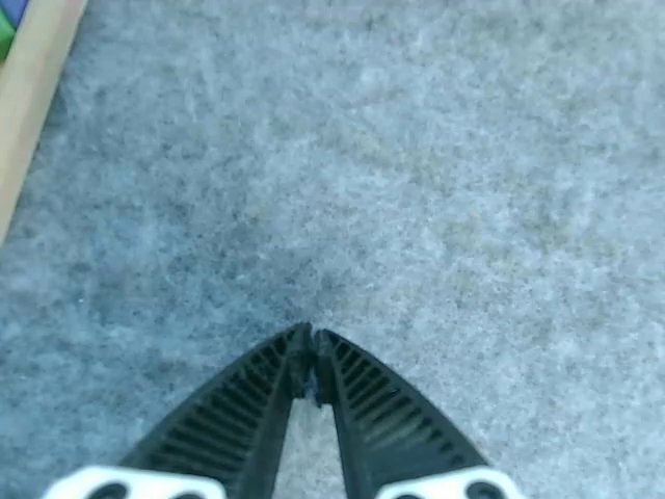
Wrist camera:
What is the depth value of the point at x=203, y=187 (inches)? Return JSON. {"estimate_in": 5.3}
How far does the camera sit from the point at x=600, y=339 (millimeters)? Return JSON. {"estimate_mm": 139}
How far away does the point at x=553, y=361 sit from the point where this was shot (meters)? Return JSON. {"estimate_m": 0.138}
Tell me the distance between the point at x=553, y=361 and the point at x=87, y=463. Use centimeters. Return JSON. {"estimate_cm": 13.2}
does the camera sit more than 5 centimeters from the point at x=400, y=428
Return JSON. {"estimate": true}
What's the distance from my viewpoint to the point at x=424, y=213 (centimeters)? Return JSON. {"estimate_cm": 13.9}
